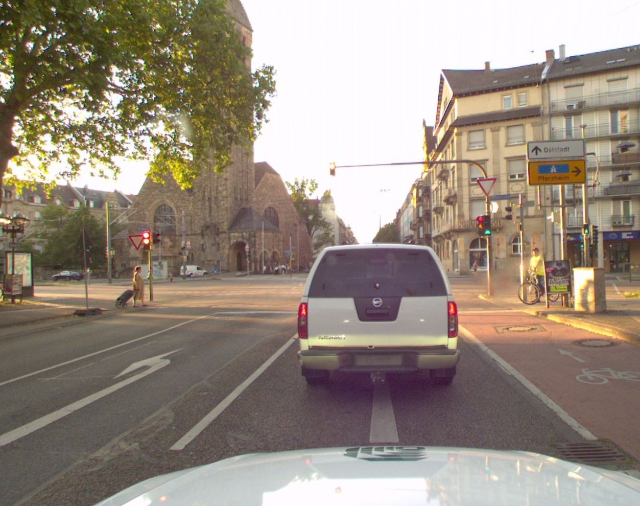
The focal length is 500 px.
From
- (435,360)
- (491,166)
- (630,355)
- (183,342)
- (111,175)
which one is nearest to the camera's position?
(435,360)

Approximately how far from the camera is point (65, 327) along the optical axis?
15123mm

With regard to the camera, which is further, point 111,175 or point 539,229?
point 539,229

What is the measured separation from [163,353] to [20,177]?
86.7 ft

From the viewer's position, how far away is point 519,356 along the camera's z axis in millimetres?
7471

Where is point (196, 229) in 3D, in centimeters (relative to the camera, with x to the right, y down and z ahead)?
(-1924, -367, 8292)

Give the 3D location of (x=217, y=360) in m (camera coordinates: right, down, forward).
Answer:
(-1.55, 1.68, 8.05)

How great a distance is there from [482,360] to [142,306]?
17062 mm

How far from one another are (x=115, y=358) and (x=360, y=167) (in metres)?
15.0

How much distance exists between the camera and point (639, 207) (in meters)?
42.1

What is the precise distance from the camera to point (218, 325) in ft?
41.5

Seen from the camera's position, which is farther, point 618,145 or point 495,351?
point 618,145

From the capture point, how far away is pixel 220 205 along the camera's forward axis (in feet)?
264

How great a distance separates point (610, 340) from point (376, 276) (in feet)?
16.0

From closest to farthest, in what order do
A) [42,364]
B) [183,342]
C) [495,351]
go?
[495,351]
[42,364]
[183,342]

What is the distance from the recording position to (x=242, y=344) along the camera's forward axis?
9.47m

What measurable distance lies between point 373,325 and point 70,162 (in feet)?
84.3

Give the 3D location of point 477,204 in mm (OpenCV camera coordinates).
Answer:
(16382, -4868, 49313)

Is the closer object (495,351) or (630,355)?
(630,355)

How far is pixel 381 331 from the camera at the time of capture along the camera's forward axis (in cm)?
531

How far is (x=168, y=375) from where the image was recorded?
716 centimetres

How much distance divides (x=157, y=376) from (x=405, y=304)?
12.7 ft

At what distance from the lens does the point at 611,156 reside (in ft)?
141
